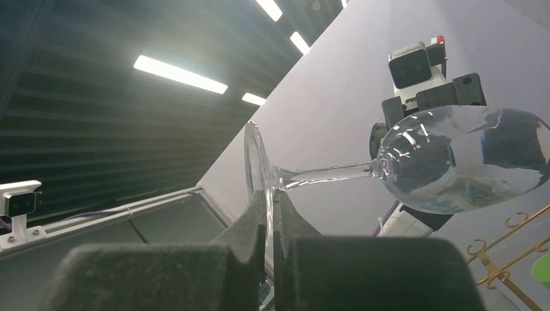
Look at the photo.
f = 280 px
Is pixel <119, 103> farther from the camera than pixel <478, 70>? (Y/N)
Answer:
Y.
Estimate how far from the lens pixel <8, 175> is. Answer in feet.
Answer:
Around 6.2 feet.
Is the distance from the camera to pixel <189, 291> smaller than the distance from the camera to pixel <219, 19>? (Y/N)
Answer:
Y.
